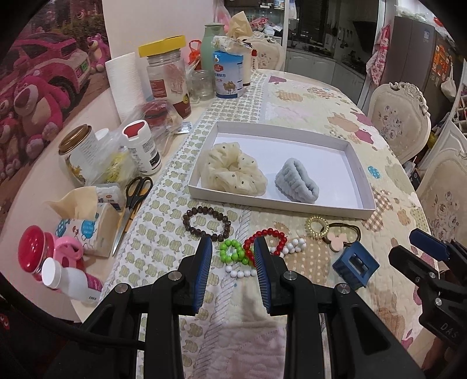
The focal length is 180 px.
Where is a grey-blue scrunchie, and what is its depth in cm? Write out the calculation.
Pixel: (298, 181)
Opposite edges: (282, 165), (309, 203)
Size in pixels = sqrt((309 - 282)^2 + (203 - 165)^2) = 47 px
Physical size ≈ 7.6 cm
Distance from the camera = focal length * physical size / size in pixels = 180 * 7.6 / 47 = 29.1 cm
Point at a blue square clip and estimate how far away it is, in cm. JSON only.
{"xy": [355, 267], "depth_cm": 20.4}
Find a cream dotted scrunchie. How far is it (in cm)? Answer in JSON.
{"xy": [233, 172], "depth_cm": 27.8}
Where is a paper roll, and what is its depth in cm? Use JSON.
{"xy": [124, 84], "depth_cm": 31.2}
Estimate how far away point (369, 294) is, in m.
0.191
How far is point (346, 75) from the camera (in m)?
1.923
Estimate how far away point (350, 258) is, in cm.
21.5
